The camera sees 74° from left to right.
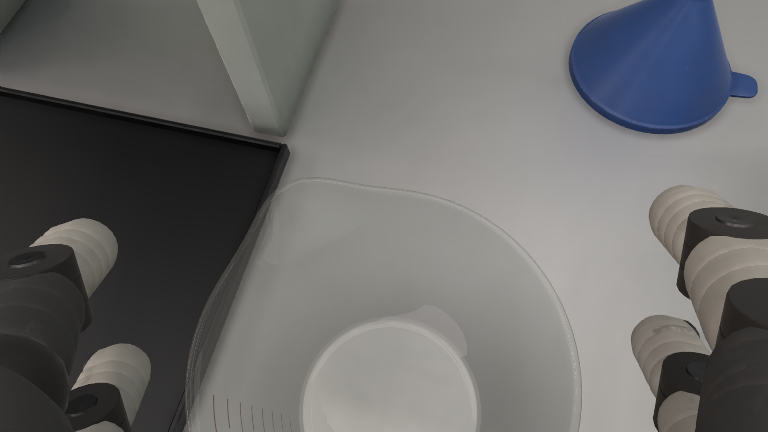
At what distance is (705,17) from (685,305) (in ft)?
0.590

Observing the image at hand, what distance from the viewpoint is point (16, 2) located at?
425 millimetres

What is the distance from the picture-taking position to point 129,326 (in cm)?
30.7

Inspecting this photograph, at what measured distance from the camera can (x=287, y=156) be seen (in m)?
0.356

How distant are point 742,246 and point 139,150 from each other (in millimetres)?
363

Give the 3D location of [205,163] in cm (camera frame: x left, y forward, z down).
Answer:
(12.4, 35.5, -3.6)

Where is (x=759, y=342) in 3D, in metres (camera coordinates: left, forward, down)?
(-0.048, 0.065, 0.016)

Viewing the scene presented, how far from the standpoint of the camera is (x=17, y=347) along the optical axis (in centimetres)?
7.4

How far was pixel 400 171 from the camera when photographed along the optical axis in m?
0.353

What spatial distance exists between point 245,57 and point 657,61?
0.263 metres

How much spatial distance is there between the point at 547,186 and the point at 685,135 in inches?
4.28

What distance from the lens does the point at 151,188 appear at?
348mm

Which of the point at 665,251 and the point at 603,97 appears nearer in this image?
the point at 665,251

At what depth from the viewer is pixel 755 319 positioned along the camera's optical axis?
0.069m

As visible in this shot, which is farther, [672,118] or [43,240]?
[672,118]

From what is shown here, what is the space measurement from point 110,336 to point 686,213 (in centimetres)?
30.8

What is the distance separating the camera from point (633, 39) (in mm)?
343

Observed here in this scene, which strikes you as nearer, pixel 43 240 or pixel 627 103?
pixel 43 240

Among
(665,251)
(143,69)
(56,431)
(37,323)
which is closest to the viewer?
(56,431)

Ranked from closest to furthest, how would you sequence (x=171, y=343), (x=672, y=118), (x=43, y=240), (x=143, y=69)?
(x=43, y=240) → (x=171, y=343) → (x=672, y=118) → (x=143, y=69)

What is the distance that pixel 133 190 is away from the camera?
0.348m

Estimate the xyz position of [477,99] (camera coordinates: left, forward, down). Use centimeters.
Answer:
(-6.9, 37.8, -8.6)

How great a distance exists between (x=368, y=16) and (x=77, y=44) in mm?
235
